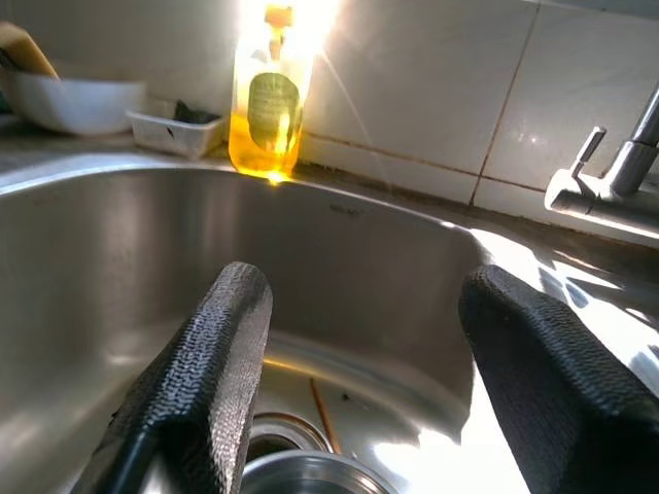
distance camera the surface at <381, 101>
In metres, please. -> 0.417
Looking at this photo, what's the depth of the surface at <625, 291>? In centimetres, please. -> 32.0
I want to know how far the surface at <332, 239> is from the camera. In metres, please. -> 0.417
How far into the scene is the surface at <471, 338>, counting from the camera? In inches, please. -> 3.9
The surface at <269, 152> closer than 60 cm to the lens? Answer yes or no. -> yes
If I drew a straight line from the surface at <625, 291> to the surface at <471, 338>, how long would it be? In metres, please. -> 0.296
